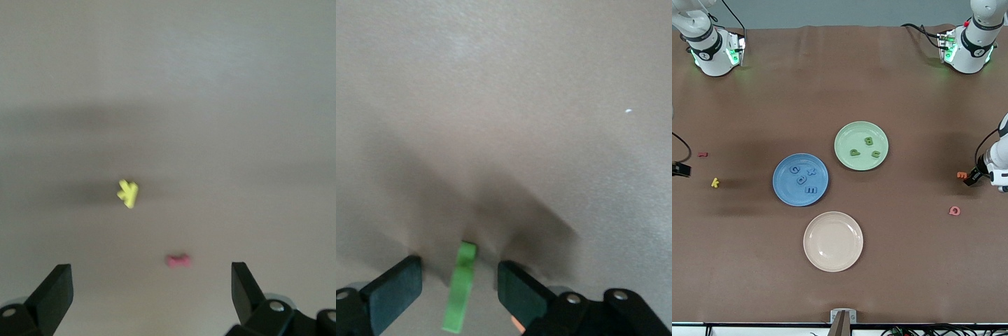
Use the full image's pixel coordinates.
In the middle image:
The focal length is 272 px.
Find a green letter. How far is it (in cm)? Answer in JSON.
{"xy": [461, 289], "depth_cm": 13.1}
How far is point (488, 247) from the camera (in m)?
0.140
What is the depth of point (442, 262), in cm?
14.4
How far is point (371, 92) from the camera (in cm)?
12.7
